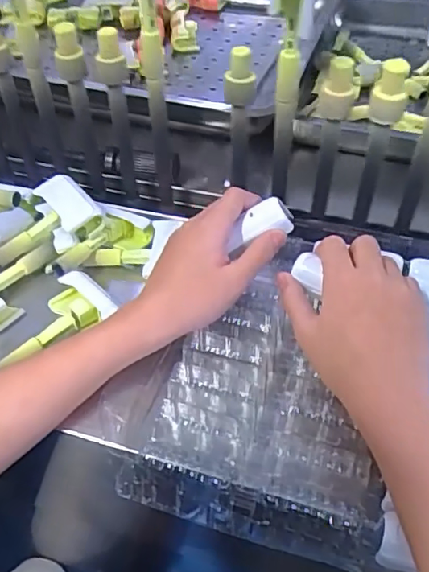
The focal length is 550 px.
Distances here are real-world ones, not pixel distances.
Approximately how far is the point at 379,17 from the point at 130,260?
56.0cm

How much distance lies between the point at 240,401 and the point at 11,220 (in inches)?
10.62

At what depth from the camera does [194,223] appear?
0.427 metres

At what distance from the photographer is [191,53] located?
69.4cm

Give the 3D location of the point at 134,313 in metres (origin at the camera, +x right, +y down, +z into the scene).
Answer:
(-0.059, 0.020, 0.403)

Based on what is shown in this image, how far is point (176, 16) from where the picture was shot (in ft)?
2.236

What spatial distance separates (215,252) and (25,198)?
9.21 inches

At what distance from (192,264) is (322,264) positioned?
9.7 centimetres

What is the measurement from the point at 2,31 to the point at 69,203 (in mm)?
148

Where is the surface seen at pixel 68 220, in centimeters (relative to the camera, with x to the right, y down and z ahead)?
(-13.2, -5.9, 49.2)

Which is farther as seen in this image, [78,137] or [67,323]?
[78,137]

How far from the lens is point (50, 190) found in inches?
19.92

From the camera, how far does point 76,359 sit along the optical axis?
39.3 centimetres

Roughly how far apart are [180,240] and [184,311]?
2.19 inches

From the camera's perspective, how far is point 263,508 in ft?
1.135

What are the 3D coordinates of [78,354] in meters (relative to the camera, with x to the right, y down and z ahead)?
(-0.098, 0.049, 0.395)

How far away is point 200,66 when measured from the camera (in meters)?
0.682

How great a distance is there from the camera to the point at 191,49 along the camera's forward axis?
2.295 ft

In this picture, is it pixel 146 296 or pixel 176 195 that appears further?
pixel 176 195

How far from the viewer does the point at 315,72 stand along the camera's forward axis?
28.91 inches

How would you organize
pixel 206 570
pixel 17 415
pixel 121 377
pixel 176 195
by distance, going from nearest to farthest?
pixel 17 415 → pixel 121 377 → pixel 176 195 → pixel 206 570

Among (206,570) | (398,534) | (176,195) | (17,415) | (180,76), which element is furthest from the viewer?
(206,570)

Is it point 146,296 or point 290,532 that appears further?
point 146,296
